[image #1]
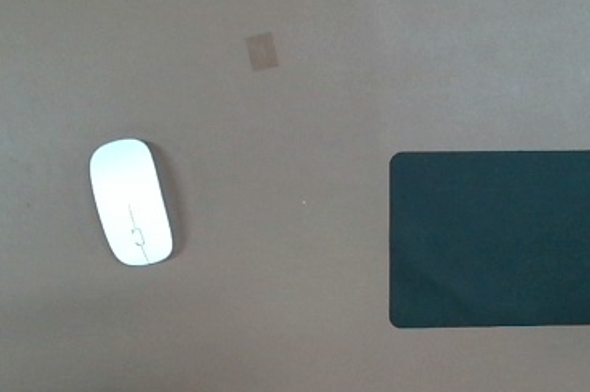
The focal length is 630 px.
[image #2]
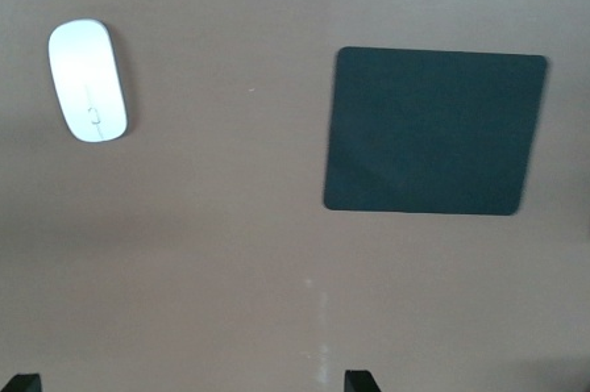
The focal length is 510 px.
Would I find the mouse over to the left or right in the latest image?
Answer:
left
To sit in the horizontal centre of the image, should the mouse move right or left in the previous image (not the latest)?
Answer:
right
